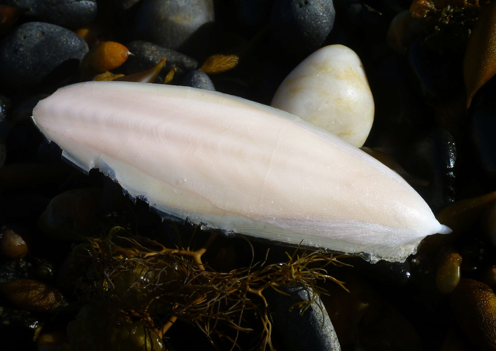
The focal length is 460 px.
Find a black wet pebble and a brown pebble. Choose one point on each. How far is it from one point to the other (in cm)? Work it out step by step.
Black wet pebble: at (434, 166), depth ≈ 17.1 cm
Brown pebble: at (71, 214), depth ≈ 16.7 cm
Gap across the image ≈ 13.5 cm
Depth gap = 17.1 - 16.7 = 0.4 cm
Straight-line distance = sqrt(gap across the image^2 + depth gap^2) = sqrt(13.5^2 + 0.4^2) = 13.5 cm
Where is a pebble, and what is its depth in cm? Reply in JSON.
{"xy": [329, 93], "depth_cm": 17.3}
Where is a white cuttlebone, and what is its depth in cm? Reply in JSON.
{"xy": [238, 168], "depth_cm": 14.6}
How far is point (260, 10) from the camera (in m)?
0.21
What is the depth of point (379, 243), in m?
0.14
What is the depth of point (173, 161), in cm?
14.6
